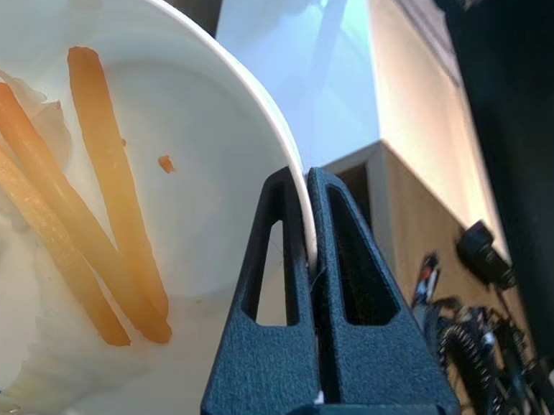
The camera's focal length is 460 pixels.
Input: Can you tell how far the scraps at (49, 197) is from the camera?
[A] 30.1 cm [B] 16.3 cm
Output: B
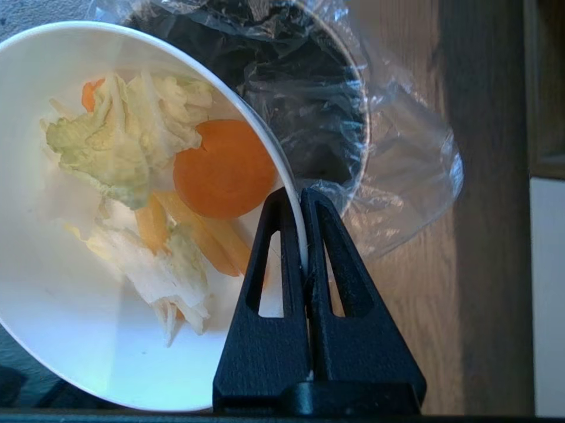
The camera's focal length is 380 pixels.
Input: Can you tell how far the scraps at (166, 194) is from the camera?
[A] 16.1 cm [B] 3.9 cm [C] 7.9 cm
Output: A
